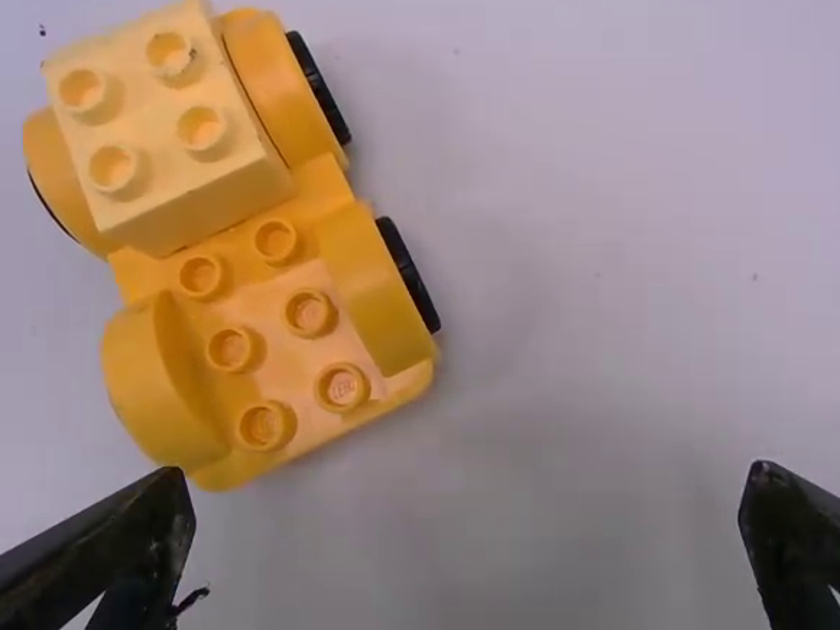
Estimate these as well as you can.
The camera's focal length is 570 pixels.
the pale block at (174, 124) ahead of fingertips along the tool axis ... 28 millimeters
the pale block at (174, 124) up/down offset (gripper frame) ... up: 56 millimeters
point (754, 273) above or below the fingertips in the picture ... above
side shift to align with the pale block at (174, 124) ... left: 50 millimeters
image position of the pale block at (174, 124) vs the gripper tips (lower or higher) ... higher
